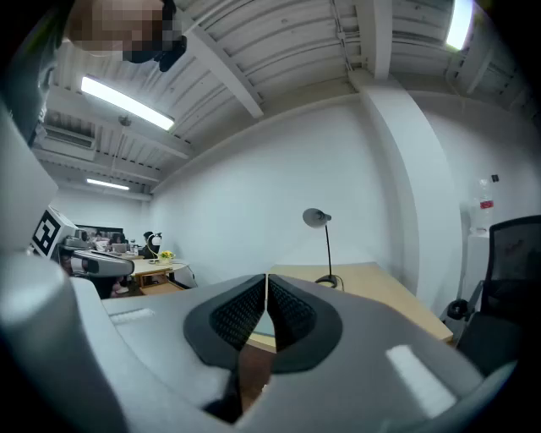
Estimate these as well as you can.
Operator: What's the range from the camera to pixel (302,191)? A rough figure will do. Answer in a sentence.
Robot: Pixel (302,191) lies at roughly 117 centimetres from the camera.
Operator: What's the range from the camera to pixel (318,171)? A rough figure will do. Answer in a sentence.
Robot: Pixel (318,171) lies at roughly 113 centimetres from the camera.
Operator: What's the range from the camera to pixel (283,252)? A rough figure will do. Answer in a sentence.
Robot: Pixel (283,252) lies at roughly 118 centimetres from the camera.
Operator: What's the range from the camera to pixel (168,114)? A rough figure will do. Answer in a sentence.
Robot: Pixel (168,114) lies at roughly 128 centimetres from the camera.
